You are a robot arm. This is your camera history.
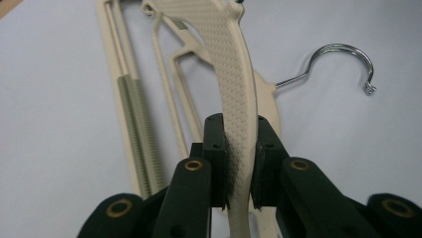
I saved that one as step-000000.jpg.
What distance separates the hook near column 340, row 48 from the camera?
Roughly 18.4 centimetres from the viewpoint.
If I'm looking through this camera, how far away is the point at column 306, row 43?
It's 19.3 centimetres away.
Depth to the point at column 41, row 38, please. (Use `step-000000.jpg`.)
About 26.6 centimetres.
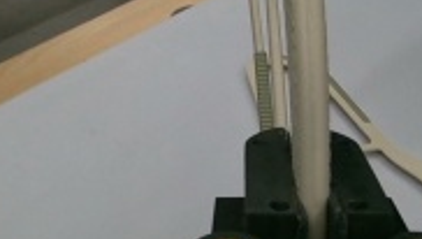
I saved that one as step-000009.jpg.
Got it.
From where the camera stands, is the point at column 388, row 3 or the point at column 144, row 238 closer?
Looks like the point at column 144, row 238.
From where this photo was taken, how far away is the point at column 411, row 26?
Around 51.3 centimetres.
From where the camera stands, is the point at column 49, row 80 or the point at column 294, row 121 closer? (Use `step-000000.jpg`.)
The point at column 294, row 121 is nearer the lens.
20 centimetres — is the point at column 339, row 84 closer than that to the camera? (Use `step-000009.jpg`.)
Nope
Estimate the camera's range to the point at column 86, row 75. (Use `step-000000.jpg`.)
About 22.7 centimetres from the camera.
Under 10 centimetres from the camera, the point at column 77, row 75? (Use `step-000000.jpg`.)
Nope
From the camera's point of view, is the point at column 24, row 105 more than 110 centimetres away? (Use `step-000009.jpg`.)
Nope
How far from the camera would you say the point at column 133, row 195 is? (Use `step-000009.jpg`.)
Close to 38.9 centimetres.
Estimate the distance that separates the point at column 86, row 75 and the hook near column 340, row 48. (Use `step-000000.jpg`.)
I get 24.8 centimetres.
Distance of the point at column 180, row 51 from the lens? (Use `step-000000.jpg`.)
21.1 centimetres or so.
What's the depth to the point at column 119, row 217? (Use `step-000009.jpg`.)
It's about 37.5 centimetres away.
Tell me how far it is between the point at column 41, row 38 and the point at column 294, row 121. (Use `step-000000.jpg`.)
About 31.0 centimetres, straight-line.
